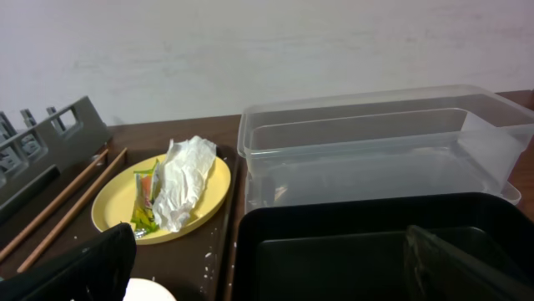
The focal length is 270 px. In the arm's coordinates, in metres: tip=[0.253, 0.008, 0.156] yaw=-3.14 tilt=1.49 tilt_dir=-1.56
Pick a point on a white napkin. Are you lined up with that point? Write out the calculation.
White napkin: at (186, 165)
Going straight down, the gripper lands: below the image
Error right in the image ≈ -0.134 m
Error up in the image ≈ 0.266 m
Image right, in the arm's axes = (cos(yaw), sin(yaw)) = (cos(-3.14), sin(-3.14)) = (-1.000, -0.002)
Image up, in the arm's axes = (-sin(yaw), cos(yaw)) = (0.002, -1.000)
Move = error right * image right + error up * image up = -0.134 * (-1.000, -0.002) + 0.266 * (0.002, -1.000) = (0.135, -0.266) m
Target = tip + move = (0.253, 0.008) + (0.135, -0.266) = (0.388, -0.258) m
Distance to move = sqrt(0.135^2 + (-0.266)^2) = 0.298 m
Lined up (within 0.02 m)? 0.298 >= 0.02, so no
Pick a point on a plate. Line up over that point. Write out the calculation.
Plate: at (112, 210)
Going straight down, the gripper lands: below the image
Error right in the image ≈ -0.230 m
Error up in the image ≈ 0.211 m
Image right, in the arm's axes = (cos(yaw), sin(yaw)) = (cos(-3.14), sin(-3.14)) = (-1.000, -0.002)
Image up, in the arm's axes = (-sin(yaw), cos(yaw)) = (0.002, -1.000)
Move = error right * image right + error up * image up = -0.230 * (-1.000, -0.002) + 0.211 * (0.002, -1.000) = (0.230, -0.211) m
Target = tip + move = (0.253, 0.008) + (0.230, -0.211) = (0.483, -0.203) m
Distance to move = sqrt(0.230^2 + (-0.211)^2) = 0.312 m
Lined up before the move (within 0.02 m)? 0.312 >= 0.02, so no
